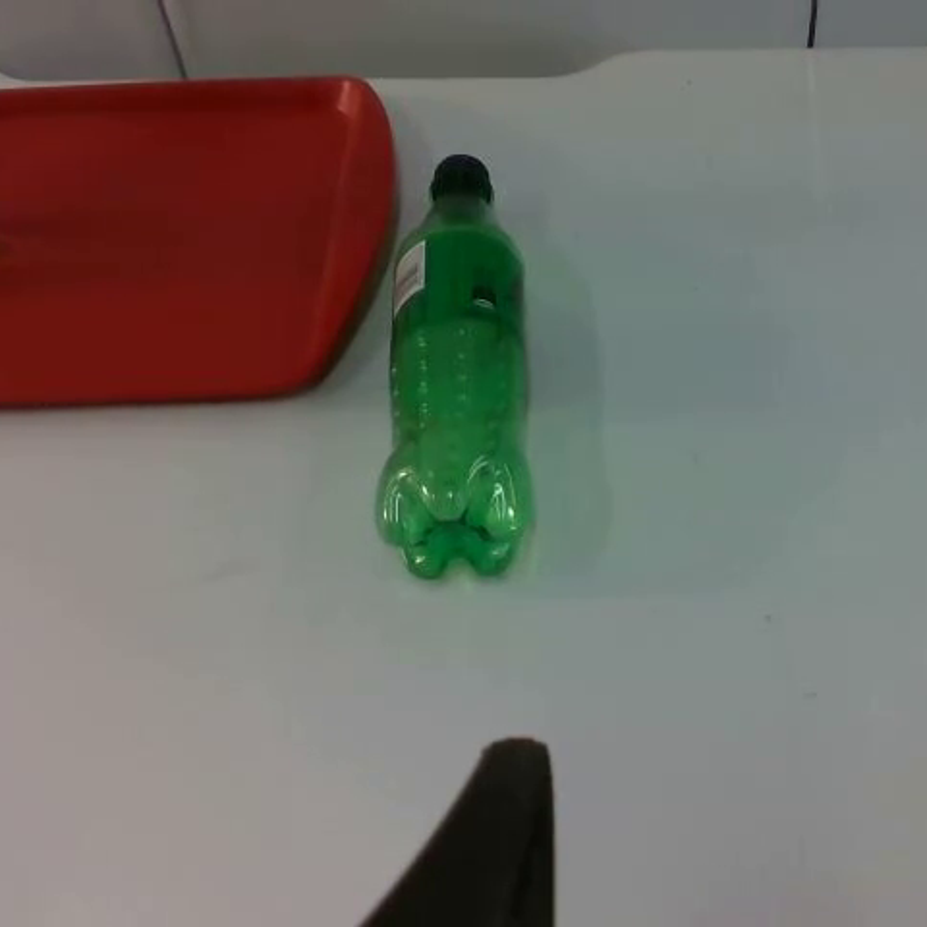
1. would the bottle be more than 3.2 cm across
Yep.
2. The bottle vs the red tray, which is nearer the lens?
The bottle.
